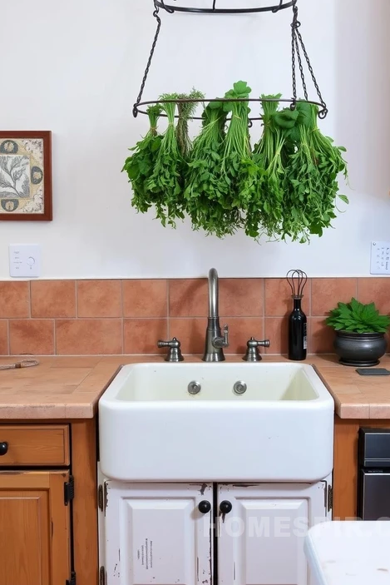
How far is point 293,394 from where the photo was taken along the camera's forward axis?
217cm

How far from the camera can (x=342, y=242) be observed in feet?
7.78

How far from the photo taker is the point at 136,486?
1.85 metres

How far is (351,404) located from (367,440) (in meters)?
0.12

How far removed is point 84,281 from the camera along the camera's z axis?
2386mm

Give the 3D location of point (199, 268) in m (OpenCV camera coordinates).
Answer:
(0.02, -0.09, 2.39)

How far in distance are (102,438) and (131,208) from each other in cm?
89

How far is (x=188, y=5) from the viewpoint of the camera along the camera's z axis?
2.28 m

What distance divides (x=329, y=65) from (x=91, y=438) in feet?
4.97

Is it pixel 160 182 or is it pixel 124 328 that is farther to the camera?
pixel 124 328

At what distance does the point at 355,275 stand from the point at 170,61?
3.34 ft

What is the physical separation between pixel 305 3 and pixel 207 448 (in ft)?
5.14

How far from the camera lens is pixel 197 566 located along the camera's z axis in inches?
73.5

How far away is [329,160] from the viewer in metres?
1.80

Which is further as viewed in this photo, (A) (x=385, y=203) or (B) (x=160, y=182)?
(A) (x=385, y=203)

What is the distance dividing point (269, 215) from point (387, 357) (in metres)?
0.83

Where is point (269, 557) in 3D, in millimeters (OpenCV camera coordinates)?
(209, 748, 1849)

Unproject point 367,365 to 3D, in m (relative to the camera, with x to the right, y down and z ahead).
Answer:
(0.58, 0.25, 2.19)

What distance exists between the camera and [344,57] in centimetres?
230

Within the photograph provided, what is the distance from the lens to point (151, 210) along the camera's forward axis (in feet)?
7.79

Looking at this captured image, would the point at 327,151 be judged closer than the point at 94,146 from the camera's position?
Yes
